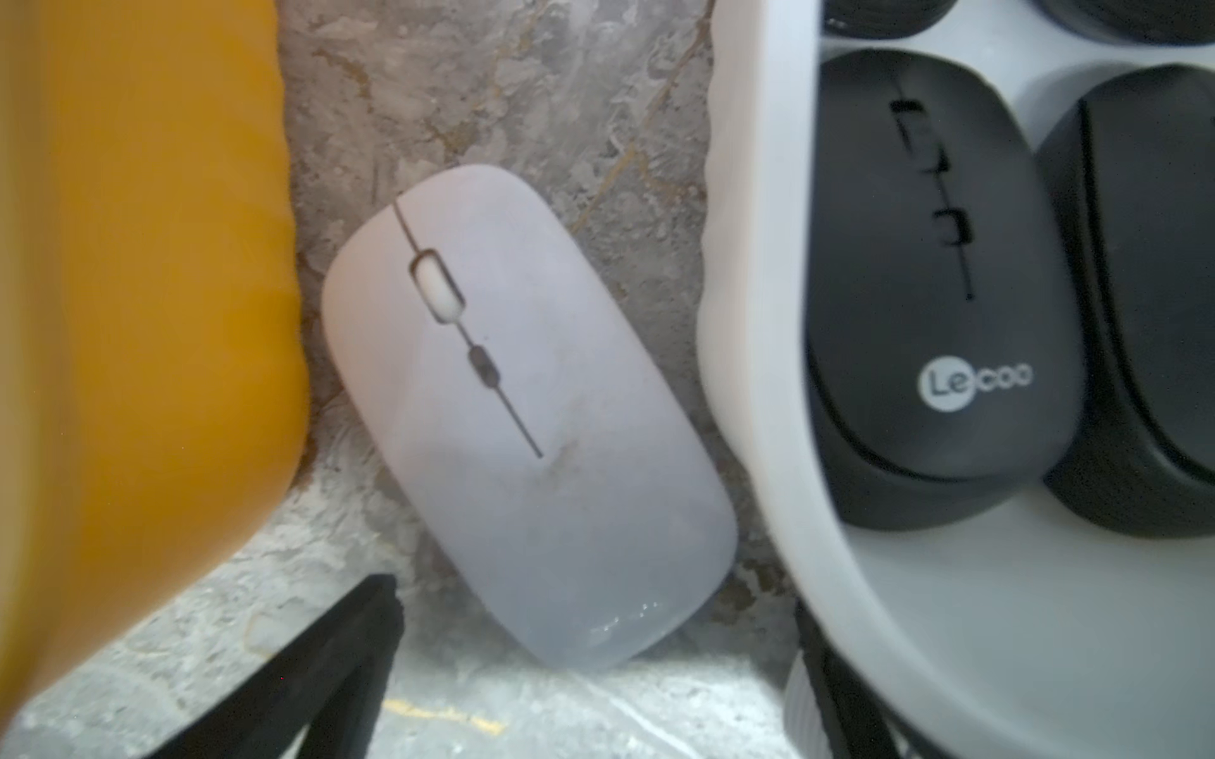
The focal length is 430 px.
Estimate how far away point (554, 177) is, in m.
0.107
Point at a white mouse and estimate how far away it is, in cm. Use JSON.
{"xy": [538, 441], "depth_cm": 10.2}
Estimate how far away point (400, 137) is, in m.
0.106
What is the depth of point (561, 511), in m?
0.102
